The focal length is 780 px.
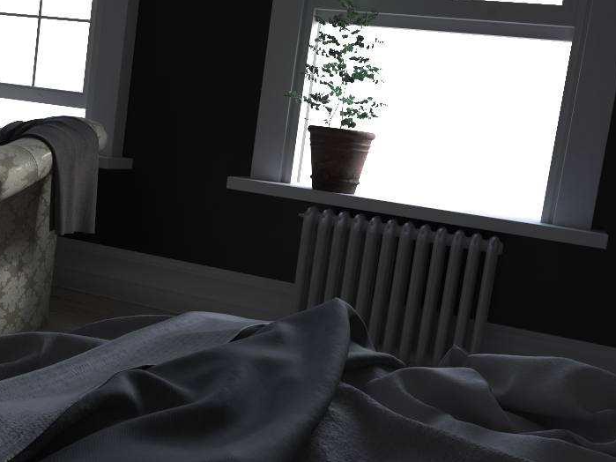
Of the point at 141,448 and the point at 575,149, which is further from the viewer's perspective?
the point at 575,149

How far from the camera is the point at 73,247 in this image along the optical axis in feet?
16.5

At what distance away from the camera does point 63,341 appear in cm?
161

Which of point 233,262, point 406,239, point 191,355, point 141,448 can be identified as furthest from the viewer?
point 233,262

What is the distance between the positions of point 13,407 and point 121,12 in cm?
391

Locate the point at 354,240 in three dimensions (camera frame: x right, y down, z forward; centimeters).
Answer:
(24, 5, 411)

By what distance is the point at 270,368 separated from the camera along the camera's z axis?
1.46 meters

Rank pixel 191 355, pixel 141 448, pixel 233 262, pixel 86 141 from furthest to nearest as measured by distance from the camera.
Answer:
pixel 233 262
pixel 86 141
pixel 191 355
pixel 141 448

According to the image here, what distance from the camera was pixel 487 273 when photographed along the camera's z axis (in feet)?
12.8

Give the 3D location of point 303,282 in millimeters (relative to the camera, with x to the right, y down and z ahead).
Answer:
(-25, 279, 4241)

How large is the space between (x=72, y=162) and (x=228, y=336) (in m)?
2.19

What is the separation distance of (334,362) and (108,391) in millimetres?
461

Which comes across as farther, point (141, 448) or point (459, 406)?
point (459, 406)

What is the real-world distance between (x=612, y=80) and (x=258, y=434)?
10.9ft

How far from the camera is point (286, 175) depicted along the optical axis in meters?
4.48

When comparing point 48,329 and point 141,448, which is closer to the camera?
point 141,448

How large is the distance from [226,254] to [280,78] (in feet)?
3.63

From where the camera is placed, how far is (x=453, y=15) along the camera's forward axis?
13.6ft

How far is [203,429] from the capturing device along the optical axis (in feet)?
4.01

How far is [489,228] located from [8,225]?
2349 mm

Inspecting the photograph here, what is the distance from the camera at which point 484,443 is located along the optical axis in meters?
1.39

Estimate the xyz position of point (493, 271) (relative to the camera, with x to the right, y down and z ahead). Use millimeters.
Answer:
(936, 207, 4024)

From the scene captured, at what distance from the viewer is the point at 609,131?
4074mm
